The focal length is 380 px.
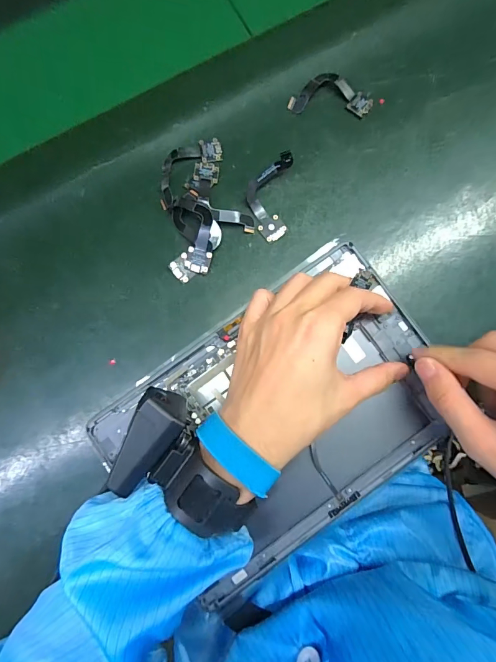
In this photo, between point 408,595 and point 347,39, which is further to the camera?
point 347,39

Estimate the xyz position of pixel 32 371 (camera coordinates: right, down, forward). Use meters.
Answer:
(-0.185, 0.034, 0.325)

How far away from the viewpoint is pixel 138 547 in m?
0.217

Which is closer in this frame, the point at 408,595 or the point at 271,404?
the point at 271,404

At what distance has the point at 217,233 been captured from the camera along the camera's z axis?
0.331 meters

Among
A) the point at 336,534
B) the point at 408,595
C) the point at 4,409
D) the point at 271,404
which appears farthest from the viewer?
the point at 336,534

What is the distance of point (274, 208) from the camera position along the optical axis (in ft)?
1.105

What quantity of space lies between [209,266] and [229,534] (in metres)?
0.206

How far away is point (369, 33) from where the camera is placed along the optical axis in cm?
35.0

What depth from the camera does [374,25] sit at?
35.1 cm

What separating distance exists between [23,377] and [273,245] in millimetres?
243

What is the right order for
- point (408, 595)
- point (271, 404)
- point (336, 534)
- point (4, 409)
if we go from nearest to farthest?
point (271, 404) → point (408, 595) → point (4, 409) → point (336, 534)

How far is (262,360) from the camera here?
245mm

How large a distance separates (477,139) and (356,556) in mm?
392

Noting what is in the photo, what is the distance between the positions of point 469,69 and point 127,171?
32.7 cm

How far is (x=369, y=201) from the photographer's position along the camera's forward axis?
336 millimetres

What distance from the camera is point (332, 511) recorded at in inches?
11.29

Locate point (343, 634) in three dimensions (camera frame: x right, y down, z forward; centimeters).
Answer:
(6.6, 20.9, 26.1)

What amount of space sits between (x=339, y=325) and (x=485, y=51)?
327 mm

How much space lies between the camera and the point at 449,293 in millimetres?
328

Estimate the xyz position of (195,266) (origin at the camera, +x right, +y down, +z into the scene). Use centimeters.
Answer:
(-4.5, -5.6, 32.8)

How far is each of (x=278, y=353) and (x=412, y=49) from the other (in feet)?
1.062
